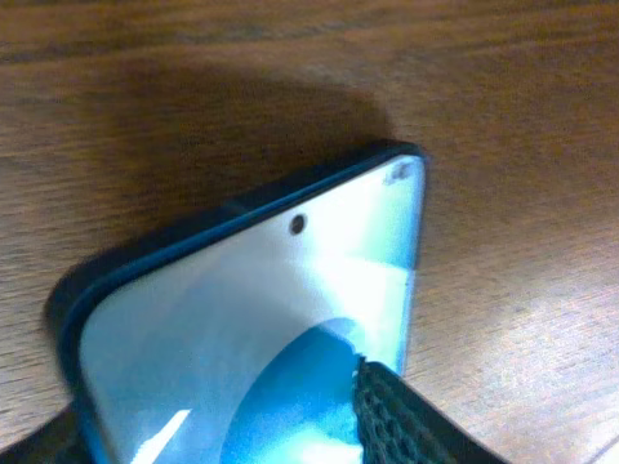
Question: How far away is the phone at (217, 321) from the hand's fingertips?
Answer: From the fingertips, the distance to the phone at (217, 321) comes to 2.5 cm.

